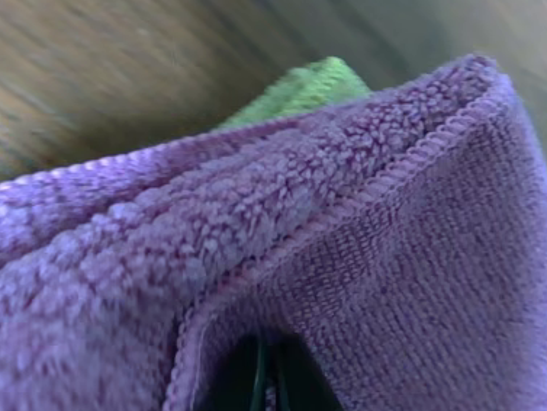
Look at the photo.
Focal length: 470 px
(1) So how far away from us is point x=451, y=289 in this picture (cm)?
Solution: Point x=451, y=289 sits about 11.4 cm away.
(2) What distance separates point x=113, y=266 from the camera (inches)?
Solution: Roughly 3.3 in.
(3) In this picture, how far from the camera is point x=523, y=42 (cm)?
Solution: 17.8 cm or so.
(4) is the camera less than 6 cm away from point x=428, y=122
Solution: No
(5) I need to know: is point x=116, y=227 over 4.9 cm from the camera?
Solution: Yes
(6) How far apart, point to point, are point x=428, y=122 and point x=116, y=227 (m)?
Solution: Roughly 0.071 m.
